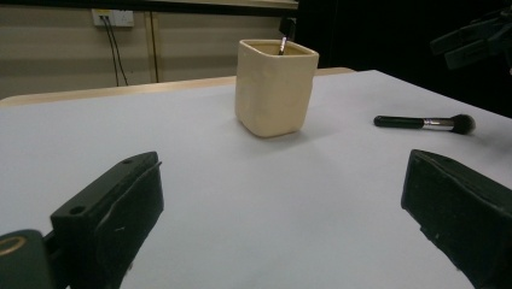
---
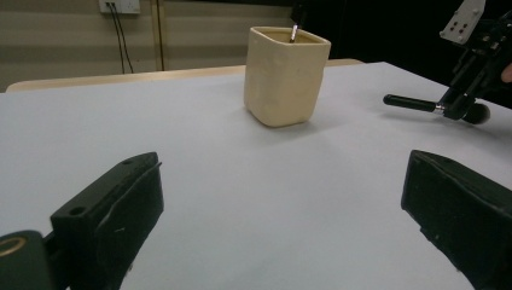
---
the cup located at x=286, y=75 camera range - 11.7 inches
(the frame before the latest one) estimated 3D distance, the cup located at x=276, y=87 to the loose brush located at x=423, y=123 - 10.6 inches
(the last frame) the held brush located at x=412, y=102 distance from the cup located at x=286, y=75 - 9.0 inches
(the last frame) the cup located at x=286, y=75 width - 3.8 inches
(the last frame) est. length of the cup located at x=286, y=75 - 5.4 inches
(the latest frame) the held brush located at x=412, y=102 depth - 15.7 inches
